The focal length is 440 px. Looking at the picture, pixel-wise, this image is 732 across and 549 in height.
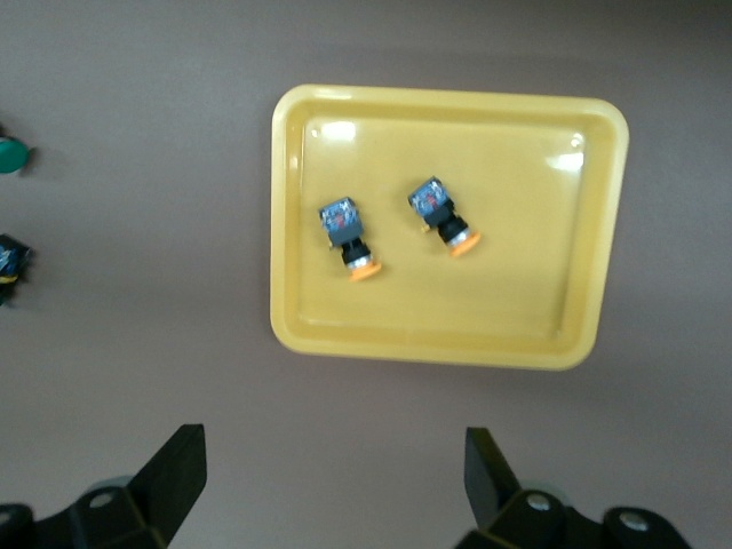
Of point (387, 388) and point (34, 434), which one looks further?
point (34, 434)

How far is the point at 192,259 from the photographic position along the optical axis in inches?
18.77

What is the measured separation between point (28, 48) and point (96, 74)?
0.070 meters

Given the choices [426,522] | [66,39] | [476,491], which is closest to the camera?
[476,491]

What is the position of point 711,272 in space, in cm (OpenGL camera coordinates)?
(35.6, 0.4, -45.4)

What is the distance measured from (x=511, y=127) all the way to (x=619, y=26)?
0.428 feet

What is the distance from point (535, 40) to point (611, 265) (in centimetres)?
23.7

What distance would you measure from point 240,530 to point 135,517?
526 millimetres

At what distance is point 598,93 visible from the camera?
42.4 cm

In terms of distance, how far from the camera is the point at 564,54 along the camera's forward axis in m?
0.418

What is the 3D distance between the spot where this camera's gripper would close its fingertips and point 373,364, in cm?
33.2

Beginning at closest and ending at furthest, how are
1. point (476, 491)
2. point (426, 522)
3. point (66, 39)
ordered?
point (476, 491), point (66, 39), point (426, 522)

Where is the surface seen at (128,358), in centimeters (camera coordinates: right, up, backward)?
(-27.6, -9.5, -50.5)

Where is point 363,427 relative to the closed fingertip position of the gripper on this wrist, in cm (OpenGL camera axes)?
(0.4, -11.4, -34.5)

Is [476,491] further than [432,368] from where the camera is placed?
No

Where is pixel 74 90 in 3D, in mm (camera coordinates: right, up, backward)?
(-298, 188, -444)

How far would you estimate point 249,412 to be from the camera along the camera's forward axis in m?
0.512

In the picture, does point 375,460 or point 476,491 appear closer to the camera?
point 476,491

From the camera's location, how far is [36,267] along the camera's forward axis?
486 millimetres

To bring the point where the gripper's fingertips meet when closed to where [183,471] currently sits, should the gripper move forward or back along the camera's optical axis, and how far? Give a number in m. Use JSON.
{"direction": "back", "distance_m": 0.032}

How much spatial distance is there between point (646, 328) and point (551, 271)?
0.400 feet

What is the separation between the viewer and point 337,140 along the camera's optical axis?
0.446 meters

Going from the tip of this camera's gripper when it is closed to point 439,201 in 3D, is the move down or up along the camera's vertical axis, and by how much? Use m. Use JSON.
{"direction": "up", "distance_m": 0.131}

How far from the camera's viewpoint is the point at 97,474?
540 mm

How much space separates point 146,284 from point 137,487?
417 millimetres

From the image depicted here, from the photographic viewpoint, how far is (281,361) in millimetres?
498

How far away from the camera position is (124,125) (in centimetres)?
44.9
